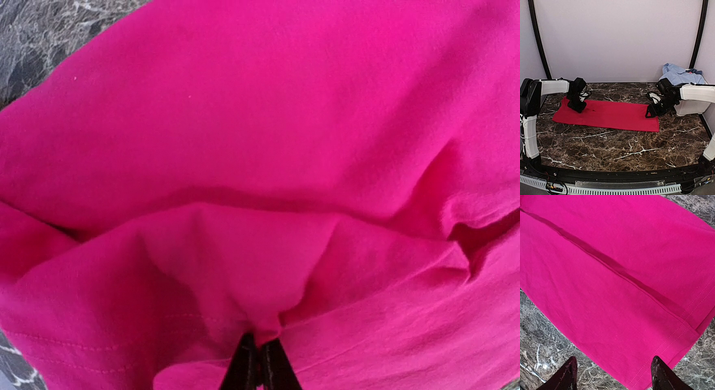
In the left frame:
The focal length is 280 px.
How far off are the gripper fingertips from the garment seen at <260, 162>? My estimate: 0.065 metres.
